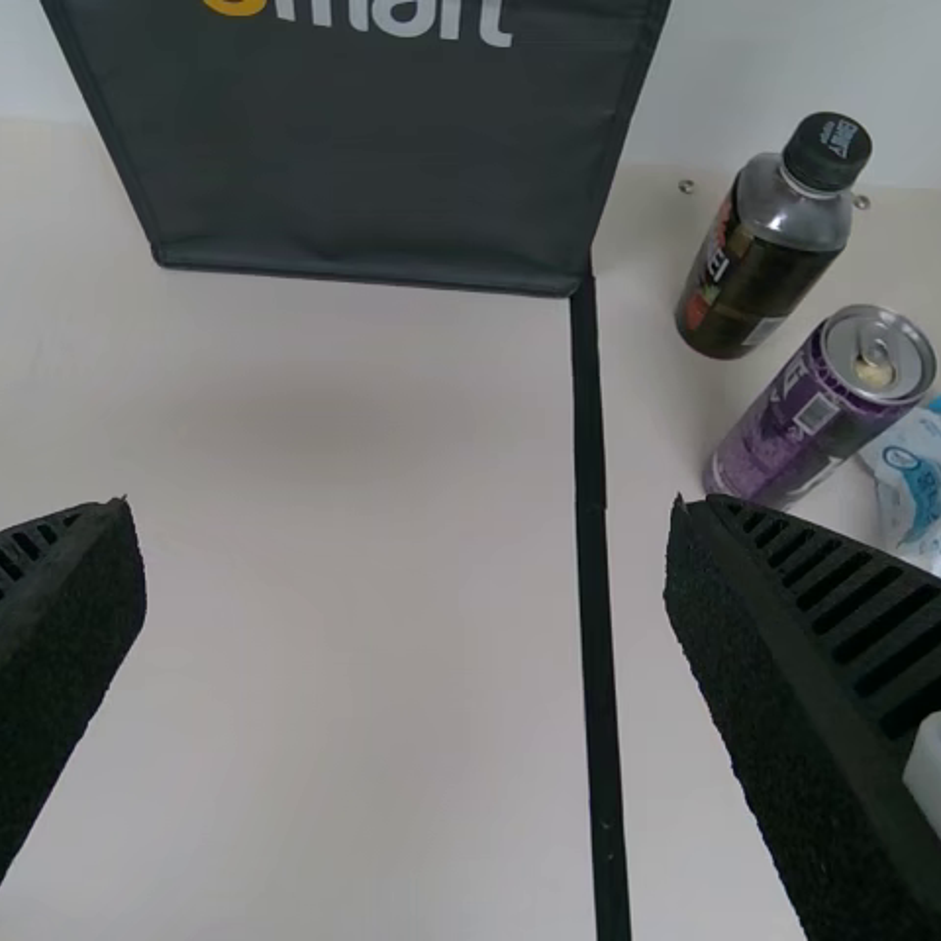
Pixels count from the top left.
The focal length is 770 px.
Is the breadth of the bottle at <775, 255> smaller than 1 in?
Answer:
No.
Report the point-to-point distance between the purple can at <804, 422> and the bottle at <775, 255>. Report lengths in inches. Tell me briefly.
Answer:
Just about 4.5 in.
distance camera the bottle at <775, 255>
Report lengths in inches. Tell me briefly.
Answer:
Estimated at 17.1 in.
